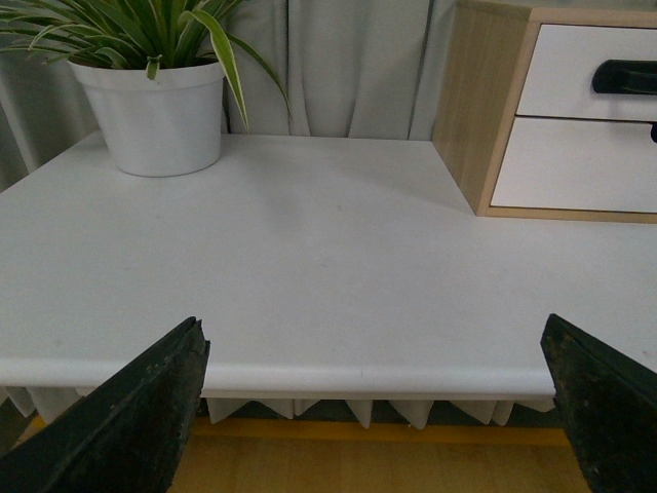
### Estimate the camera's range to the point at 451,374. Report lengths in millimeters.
I'd estimate 279 millimeters.

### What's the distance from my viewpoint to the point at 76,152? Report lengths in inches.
24.2 inches from the camera.

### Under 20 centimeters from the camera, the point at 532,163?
No.

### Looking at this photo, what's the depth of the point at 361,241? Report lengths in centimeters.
The camera is 41.8 centimeters from the point at 361,241.

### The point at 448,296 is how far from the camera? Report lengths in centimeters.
Depth: 34.7 centimeters.

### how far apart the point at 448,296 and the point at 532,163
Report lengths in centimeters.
My estimate is 18.8 centimeters.

